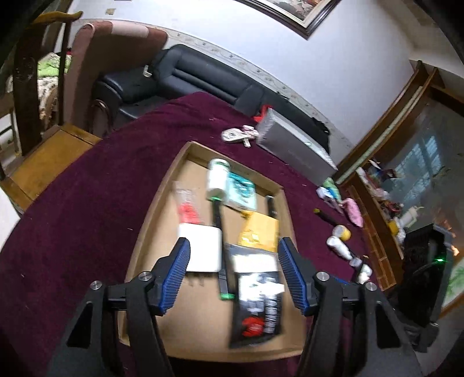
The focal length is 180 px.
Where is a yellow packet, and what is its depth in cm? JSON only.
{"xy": [259, 231], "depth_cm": 25.0}
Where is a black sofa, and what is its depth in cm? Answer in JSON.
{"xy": [202, 76], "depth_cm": 117.5}
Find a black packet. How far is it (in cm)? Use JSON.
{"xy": [256, 301], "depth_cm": 15.9}
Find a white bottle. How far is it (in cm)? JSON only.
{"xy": [217, 179], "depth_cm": 26.5}
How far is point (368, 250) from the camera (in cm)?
53.3
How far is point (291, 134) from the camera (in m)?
0.48
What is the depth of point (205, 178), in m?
0.30
